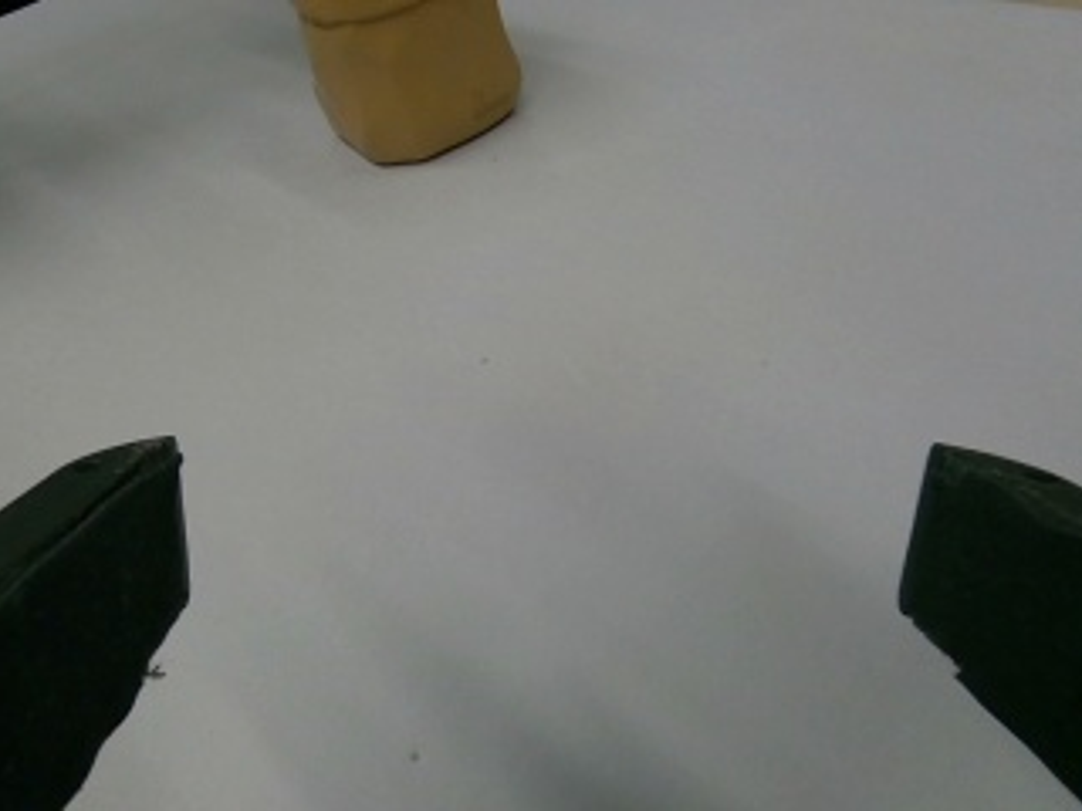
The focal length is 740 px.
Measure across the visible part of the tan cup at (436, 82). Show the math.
Actual span: about 8.1 cm
Edges: (316, 82), (519, 82)
Span in the image = 519 - 316 = 203 px
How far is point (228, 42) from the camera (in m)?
0.42
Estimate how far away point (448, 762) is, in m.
0.15
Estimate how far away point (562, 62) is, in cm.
33.0
